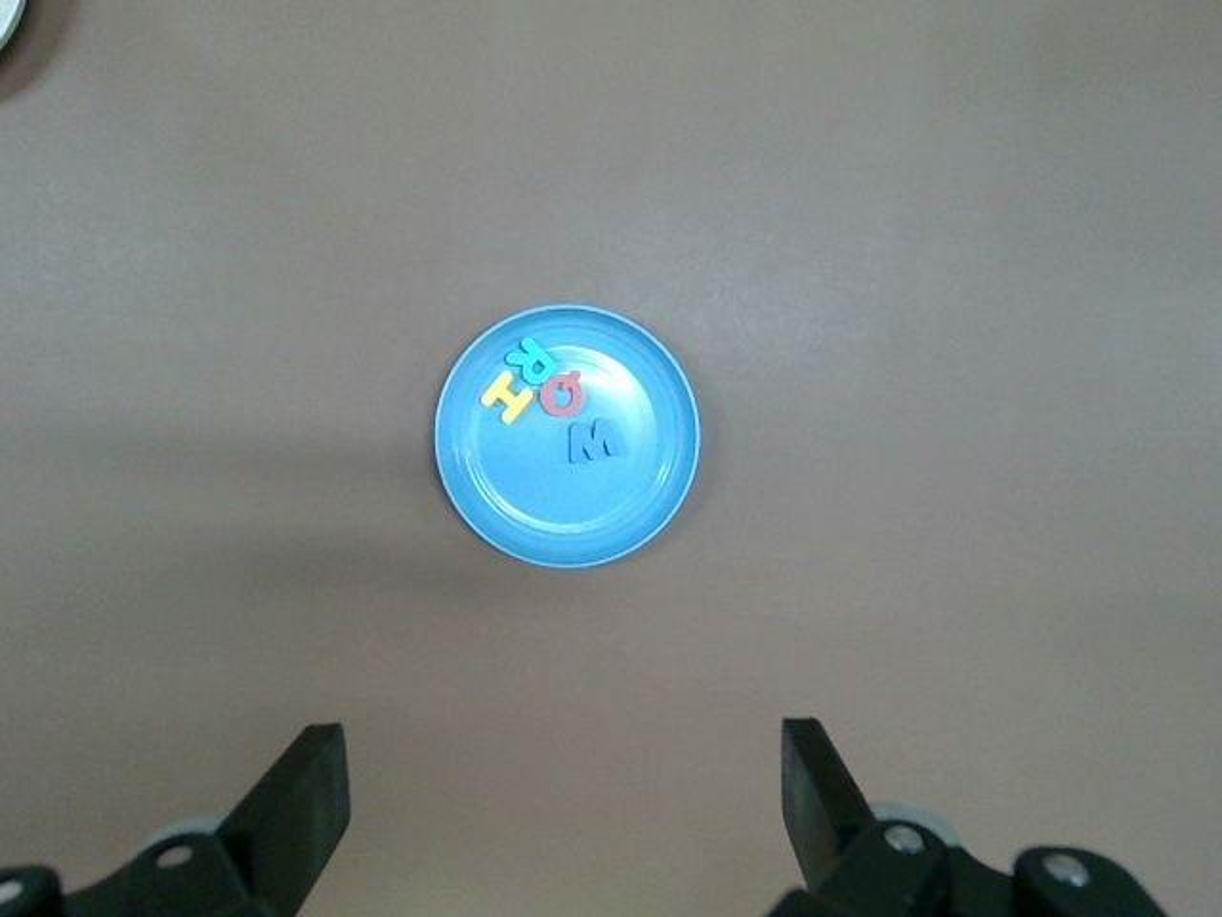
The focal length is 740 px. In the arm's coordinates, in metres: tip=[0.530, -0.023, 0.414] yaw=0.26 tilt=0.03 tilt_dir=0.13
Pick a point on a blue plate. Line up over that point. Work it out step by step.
Blue plate: at (566, 434)
Going straight down, the gripper lands at: (580, 475)
Gap right in the image ≈ -0.010 m
Gap up in the image ≈ 0.032 m
Image right, in the arm's axes = (cos(yaw), sin(yaw)) = (cos(0.26), sin(0.26)) = (0.966, 0.257)
Image up, in the arm's axes = (-sin(yaw), cos(yaw)) = (-0.257, 0.966)
Move = gap right * image right + gap up * image up = -0.010 * (0.966, 0.257) + 0.032 * (-0.257, 0.966) = (-0.018, 0.028) m
New position = tip + move = (0.530, -0.023) + (-0.018, 0.028) = (0.512, 0.005) m
Length of the move = sqrt((-0.018)^2 + 0.028^2) = 0.033 m
Lined up to begin with (within 0.02 m)? 0.033 >= 0.02, so no
